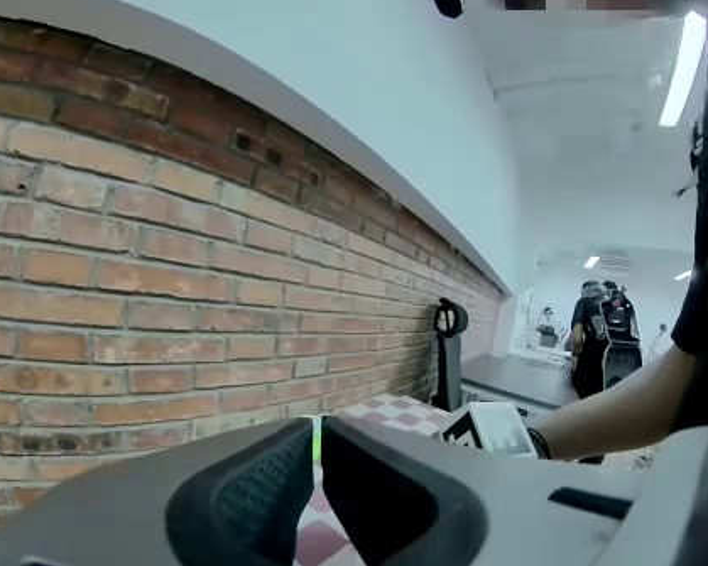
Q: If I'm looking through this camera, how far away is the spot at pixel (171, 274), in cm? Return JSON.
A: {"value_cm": 37.0}
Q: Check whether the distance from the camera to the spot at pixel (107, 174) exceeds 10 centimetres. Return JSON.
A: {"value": true}
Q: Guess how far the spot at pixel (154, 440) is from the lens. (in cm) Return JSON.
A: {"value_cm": 34.2}
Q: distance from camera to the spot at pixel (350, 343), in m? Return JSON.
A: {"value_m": 0.769}
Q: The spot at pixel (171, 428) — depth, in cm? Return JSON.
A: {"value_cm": 37.0}
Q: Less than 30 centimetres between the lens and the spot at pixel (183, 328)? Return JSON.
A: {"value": false}
